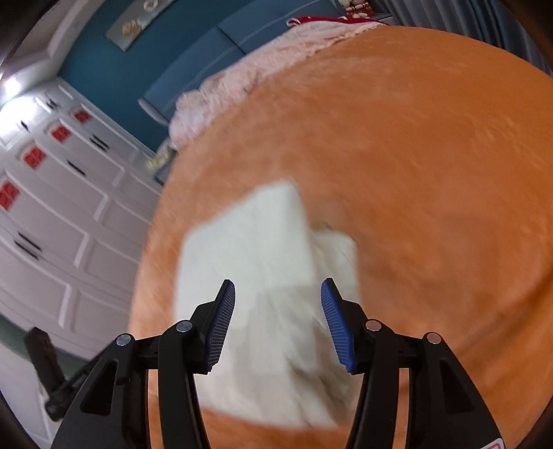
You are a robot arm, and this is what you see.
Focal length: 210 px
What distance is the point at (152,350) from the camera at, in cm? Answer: ~6.7 cm
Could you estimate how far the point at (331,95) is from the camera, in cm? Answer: ~54.7 cm
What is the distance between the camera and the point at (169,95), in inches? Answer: ~56.1 in
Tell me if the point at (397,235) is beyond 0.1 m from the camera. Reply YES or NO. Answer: YES
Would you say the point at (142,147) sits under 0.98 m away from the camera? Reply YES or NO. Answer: NO
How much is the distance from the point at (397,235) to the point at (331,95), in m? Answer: ~0.518 m
